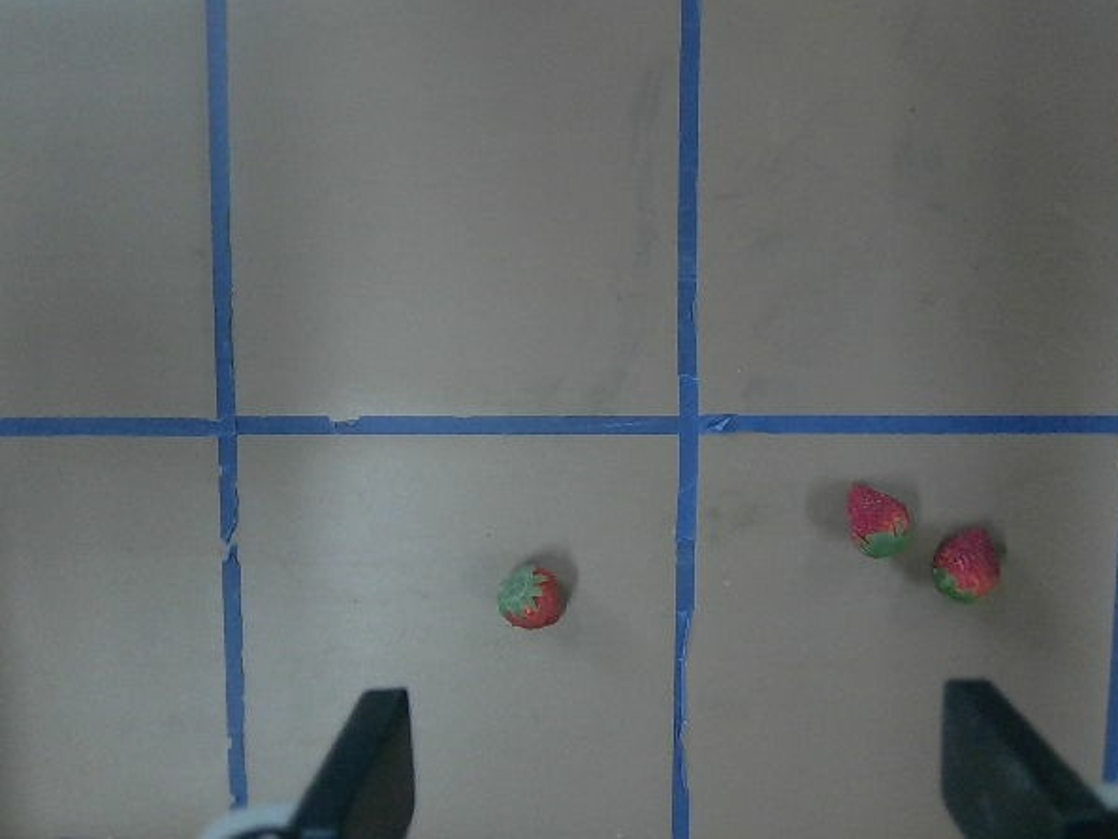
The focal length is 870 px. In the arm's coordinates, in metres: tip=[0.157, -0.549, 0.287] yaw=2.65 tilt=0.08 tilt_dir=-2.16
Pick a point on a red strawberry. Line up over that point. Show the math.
Red strawberry: at (879, 520)
Spot straight below the gripper: (630, 483)
Error right in the image ≈ 0.123 m
Error up in the image ≈ -0.017 m
Image right, in the arm's axes = (cos(yaw), sin(yaw)) = (cos(2.65), sin(2.65)) = (-0.882, 0.472)
Image up, in the arm's axes = (-sin(yaw), cos(yaw)) = (-0.472, -0.882)
Move = error right · image right + error up · image up = 0.123 · (-0.882, 0.472) + (-0.017) · (-0.472, -0.882) = (-0.100, 0.073) m
Goal = tip + move = (0.157, -0.549) + (-0.100, 0.073) = (0.057, -0.476) m
Distance to move = √((-0.100)² + 0.073²) = 0.124 m
Lined up before the move (within 0.02 m)? 0.124 ≥ 0.02, so no
